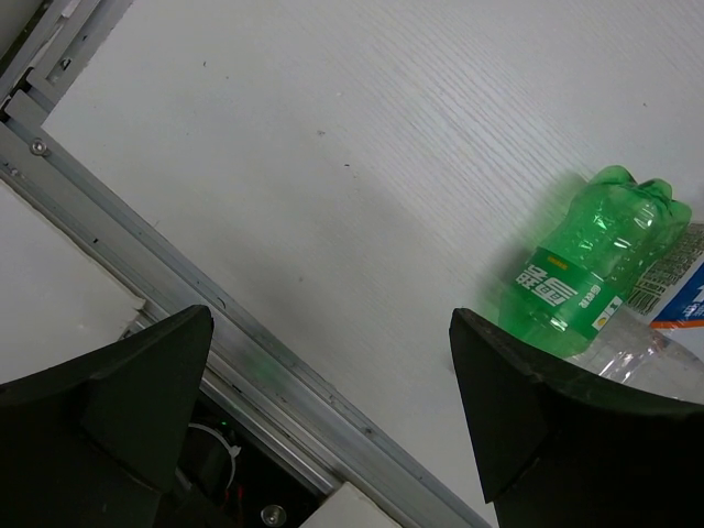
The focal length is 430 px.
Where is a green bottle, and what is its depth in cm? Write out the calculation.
Position in the image: (622, 224)
Edges: (555, 231), (628, 292)
Size in the image = sqrt((628 - 555)^2 + (292 - 231)^2) = 95 px
Actual size ≈ 5.4 cm
Distance from the camera = focal length * actual size / size in the image = 430 * 5.4 / 95 = 24.4 cm
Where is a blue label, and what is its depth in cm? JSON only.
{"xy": [685, 308], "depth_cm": 24.3}
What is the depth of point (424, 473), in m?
0.34
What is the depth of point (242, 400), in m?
0.34
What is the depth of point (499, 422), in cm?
10.2
